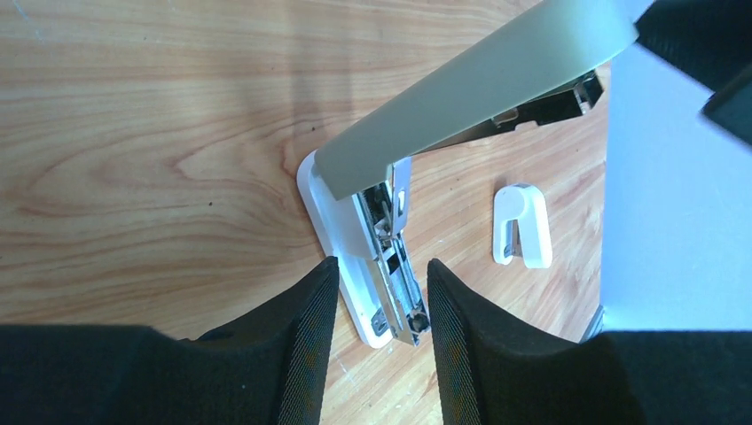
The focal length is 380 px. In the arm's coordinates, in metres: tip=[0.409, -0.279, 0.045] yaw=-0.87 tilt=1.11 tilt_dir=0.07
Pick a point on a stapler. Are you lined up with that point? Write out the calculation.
Stapler: at (520, 79)
Going straight down, the gripper lands at: (365, 261)
Gap right in the image ~ -0.031 m (measured in the arm's xy plane; from this camera angle, the point appears right of the landing spot)
Gap up in the image ~ 0.052 m
Image right, in the arm's axes = (cos(yaw), sin(yaw)) = (cos(-0.87), sin(-0.87)) = (0.645, -0.764)
Image up, in the arm's axes = (-sin(yaw), cos(yaw)) = (0.764, 0.645)
Move = gap right * image right + gap up * image up = -0.031 * (0.645, -0.764) + 0.052 * (0.764, 0.645) = (0.020, 0.057) m
Target = tip + move = (0.409, -0.279) + (0.020, 0.057) = (0.429, -0.222) m
Length of the move = sqrt(0.020**2 + 0.057**2) = 0.060 m
Lined up (within 0.02 m)? 0.060 >= 0.02, so no
